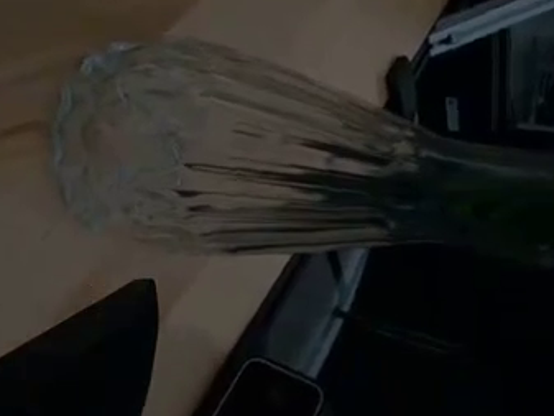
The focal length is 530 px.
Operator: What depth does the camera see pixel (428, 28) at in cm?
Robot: Roughly 42.3cm.
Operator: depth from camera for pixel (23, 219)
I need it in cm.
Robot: Maybe 16.0cm.
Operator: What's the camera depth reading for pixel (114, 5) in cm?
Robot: Approximately 17.3cm.
